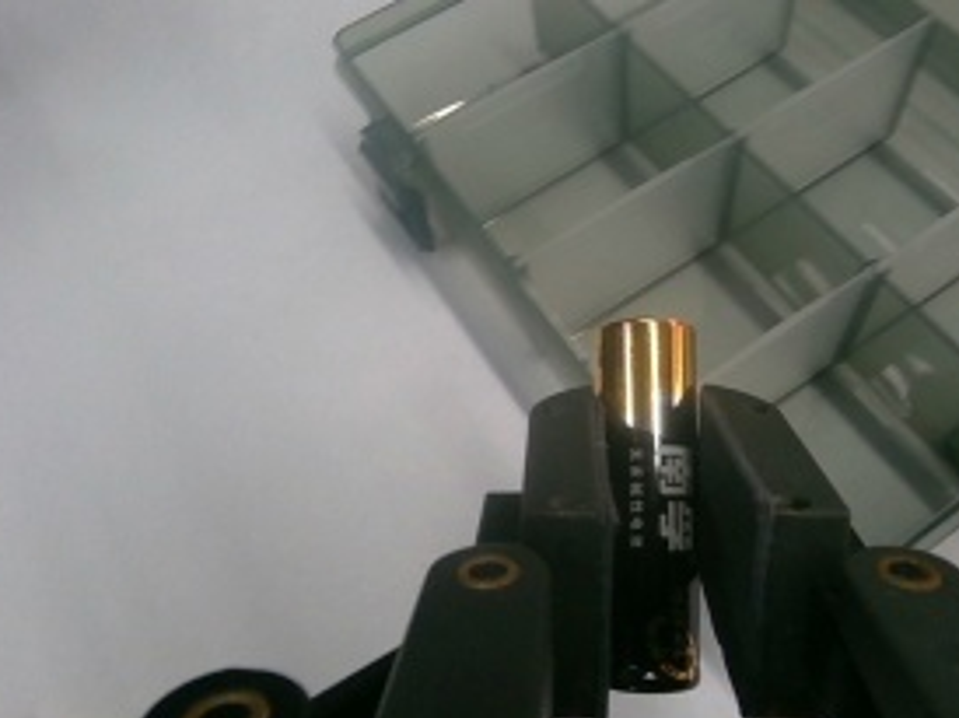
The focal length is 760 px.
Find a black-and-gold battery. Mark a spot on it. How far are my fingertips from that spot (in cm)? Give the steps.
Where the fingertips would meet: pixel (636, 464), depth ≈ 11.2 cm
Black-and-gold battery: pixel (649, 509), depth ≈ 9.7 cm
Forward = object depth − fingertip depth = 9.7 − 11.2 = -1.5 cm
Right of the fingertips ≈ 0.0 cm
Down from the fingertips ≈ 0.5 cm
Straight-line distance = √(forward² + right² + down²) = √((-1.5)² + 0.0² + 0.5²) = 1.6 cm
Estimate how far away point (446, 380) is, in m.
0.209
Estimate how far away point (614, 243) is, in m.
0.188
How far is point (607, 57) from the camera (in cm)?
20.5
